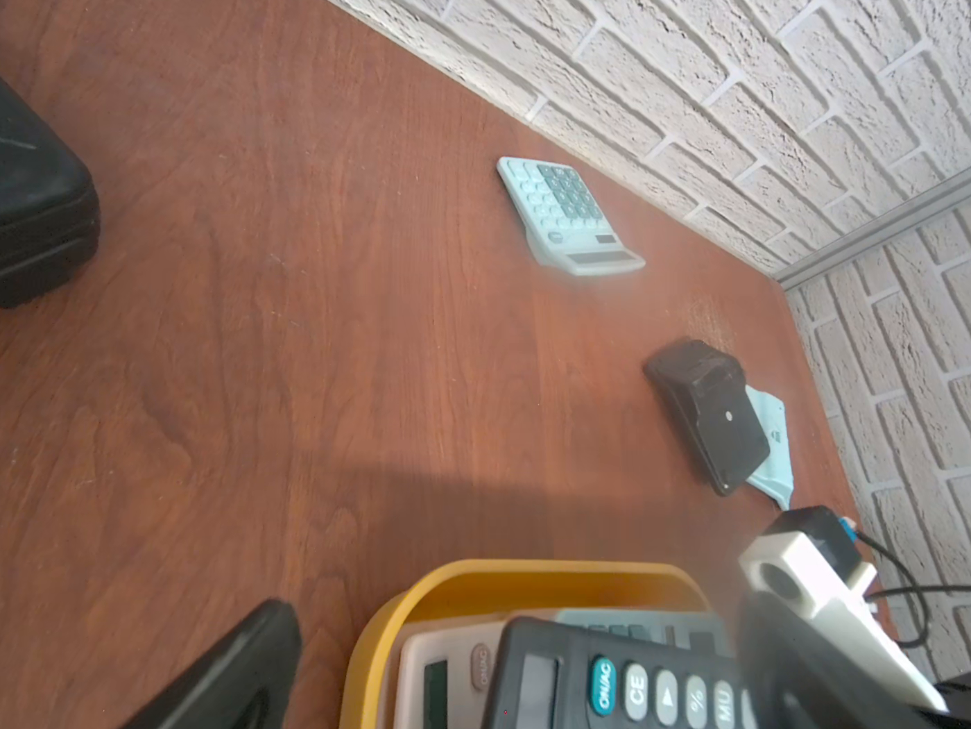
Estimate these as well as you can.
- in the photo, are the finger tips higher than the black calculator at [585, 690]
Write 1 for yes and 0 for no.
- 1
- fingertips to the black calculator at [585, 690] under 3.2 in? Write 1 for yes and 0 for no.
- 0
